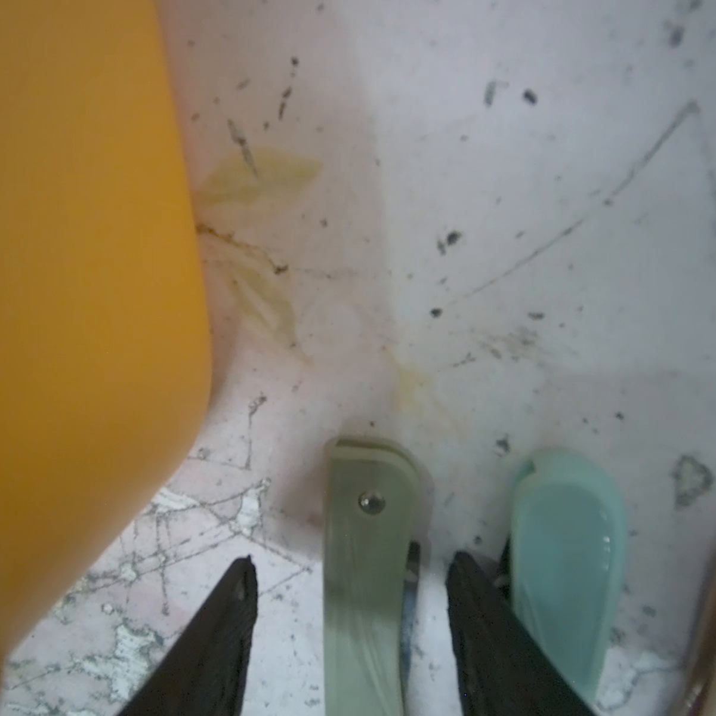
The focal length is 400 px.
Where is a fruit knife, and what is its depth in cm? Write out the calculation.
Pixel: (365, 589)
Opposite edges: (323, 576), (417, 579)
Apparent size = sqrt((417 - 323)^2 + (579 - 576)^2) = 94 px
Physical size: about 2.2 cm
Distance from the camera = focal length * physical size / apparent size = 400 * 2.2 / 94 = 9.4 cm
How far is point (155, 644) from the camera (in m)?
0.125
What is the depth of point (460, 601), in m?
0.087
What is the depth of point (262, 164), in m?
0.084
